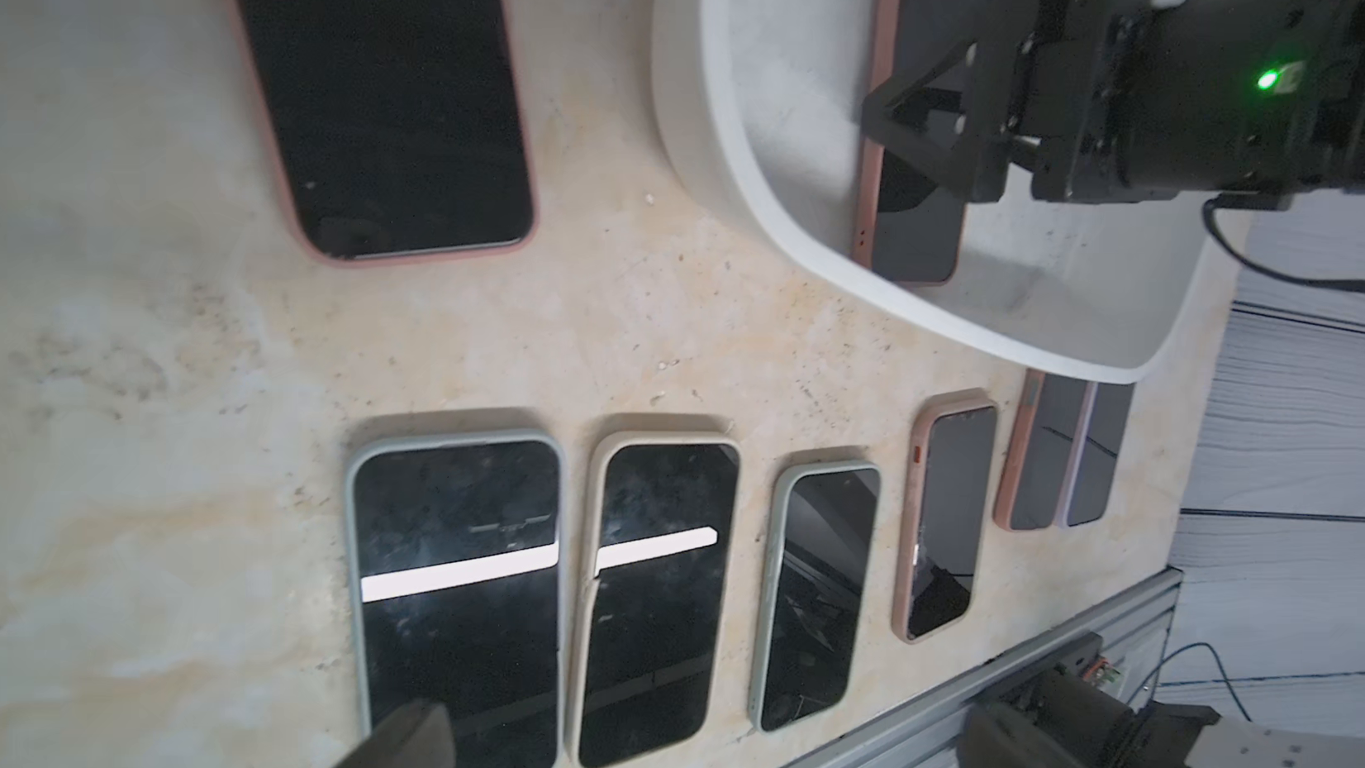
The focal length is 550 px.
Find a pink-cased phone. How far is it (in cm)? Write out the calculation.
Location: (382, 71)
Edges: (258, 79), (507, 40)
Span in pixels = sqrt((507 - 258)^2 + (79 - 40)^2) = 252 px
Real span: about 7.0 cm
Depth = focal length * real span / span in pixels = 550 * 7.0 / 252 = 15.3 cm
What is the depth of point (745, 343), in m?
0.26
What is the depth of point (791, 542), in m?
0.29
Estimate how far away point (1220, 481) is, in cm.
61.0
